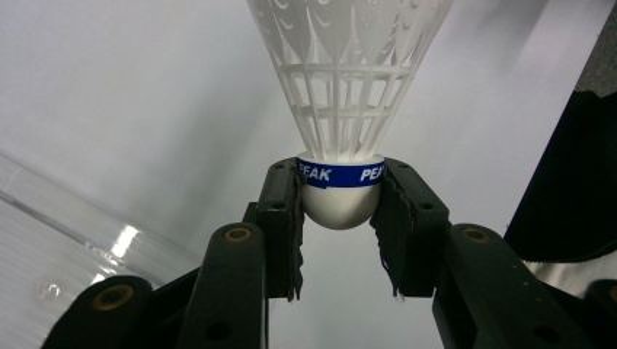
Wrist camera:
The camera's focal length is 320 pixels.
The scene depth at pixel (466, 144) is 28.0 cm.
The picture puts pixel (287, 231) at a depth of 7.4 cm.
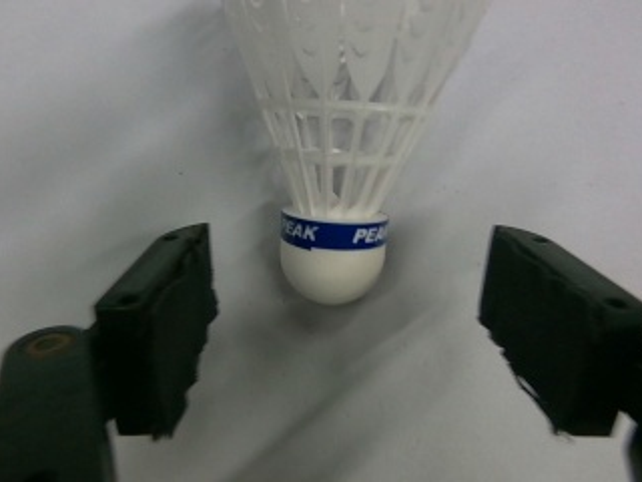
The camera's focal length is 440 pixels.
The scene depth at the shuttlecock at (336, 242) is 9.6 cm.
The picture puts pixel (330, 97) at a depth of 8.4 cm.
